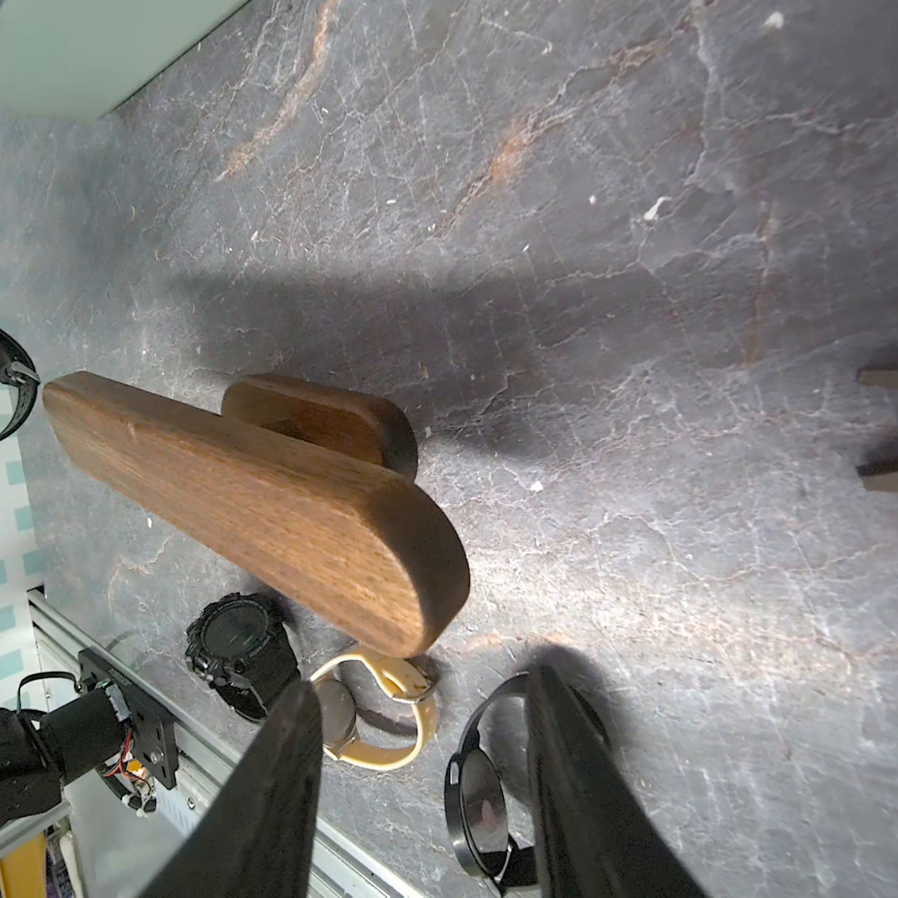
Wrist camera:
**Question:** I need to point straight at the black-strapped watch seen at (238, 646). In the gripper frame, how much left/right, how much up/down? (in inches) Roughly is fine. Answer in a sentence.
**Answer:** Go 4 in left and 6 in down.

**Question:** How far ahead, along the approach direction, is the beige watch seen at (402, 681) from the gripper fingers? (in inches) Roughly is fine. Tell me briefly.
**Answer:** 4 in.

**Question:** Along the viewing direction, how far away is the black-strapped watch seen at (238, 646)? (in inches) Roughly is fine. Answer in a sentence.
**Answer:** That's 11 in.

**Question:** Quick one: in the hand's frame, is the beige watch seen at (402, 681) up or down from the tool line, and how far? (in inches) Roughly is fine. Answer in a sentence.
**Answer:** Shift 5 in down.

